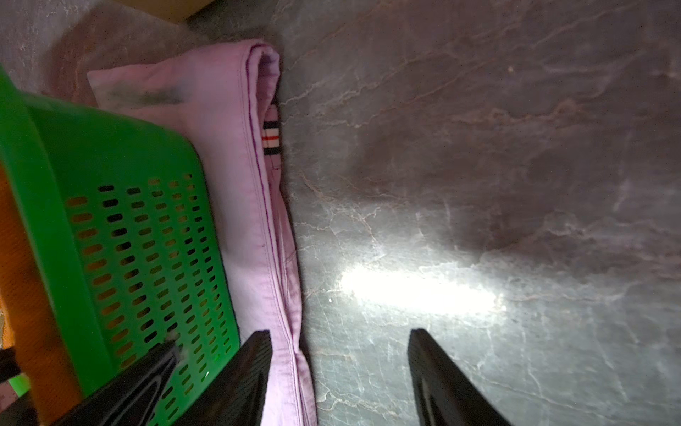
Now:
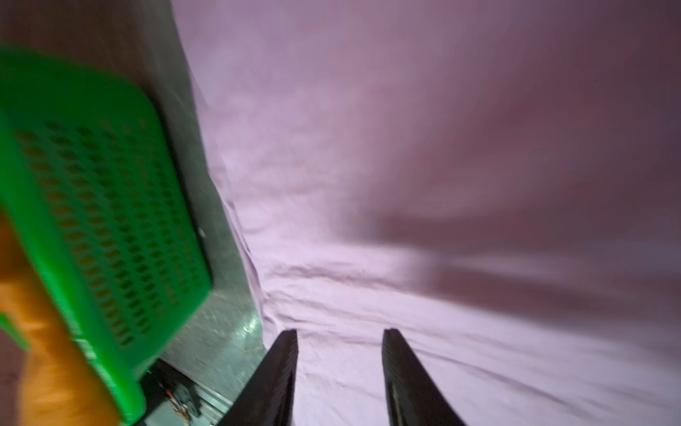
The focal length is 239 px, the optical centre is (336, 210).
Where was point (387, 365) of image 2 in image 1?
on the gripper
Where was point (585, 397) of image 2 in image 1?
out of view
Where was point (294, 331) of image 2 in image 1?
on the gripper
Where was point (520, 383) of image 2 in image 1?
out of view
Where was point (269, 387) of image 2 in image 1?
on the gripper
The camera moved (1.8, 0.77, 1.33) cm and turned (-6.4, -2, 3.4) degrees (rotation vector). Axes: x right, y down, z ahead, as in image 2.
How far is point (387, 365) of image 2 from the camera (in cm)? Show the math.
Match in image 1: it moves with the camera, so can't triangulate
Estimated depth ~ 8.9 cm
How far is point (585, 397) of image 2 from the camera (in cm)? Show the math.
Match in image 1: out of view, so can't triangulate
Estimated depth ~ 10.9 cm
